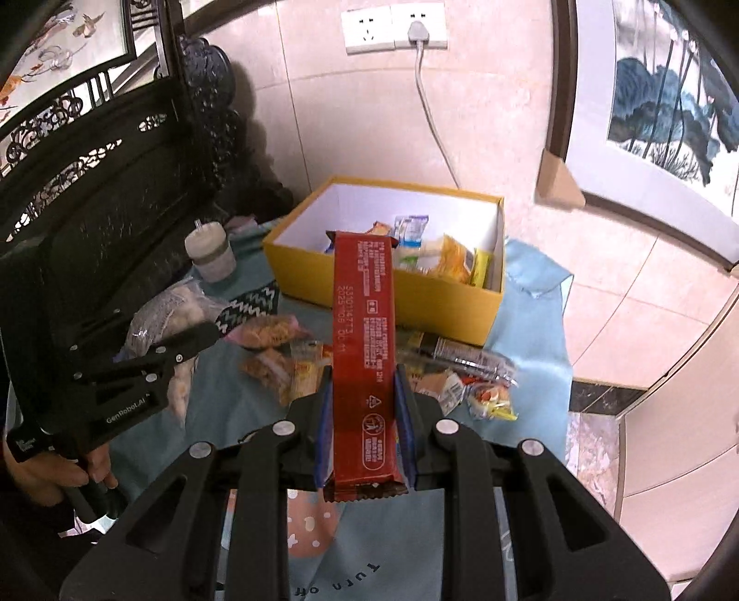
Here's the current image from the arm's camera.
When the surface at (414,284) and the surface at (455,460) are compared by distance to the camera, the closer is the surface at (455,460).
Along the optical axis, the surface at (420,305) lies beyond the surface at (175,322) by 7.4 inches.
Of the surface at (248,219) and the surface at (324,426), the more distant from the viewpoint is the surface at (248,219).
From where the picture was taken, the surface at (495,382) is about 12.2 inches away.
